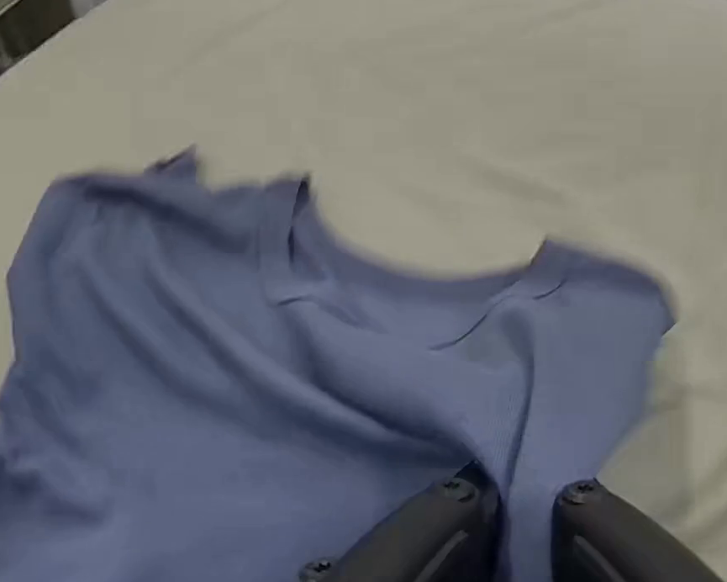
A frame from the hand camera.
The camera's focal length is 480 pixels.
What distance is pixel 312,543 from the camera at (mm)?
141 millimetres

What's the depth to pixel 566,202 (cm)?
23.6 centimetres

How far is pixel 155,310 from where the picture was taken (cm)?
20.0 centimetres

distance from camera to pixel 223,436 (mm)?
168 millimetres

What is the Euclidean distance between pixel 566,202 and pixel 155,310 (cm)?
20.9 centimetres

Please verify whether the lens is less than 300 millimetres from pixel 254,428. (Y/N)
Y

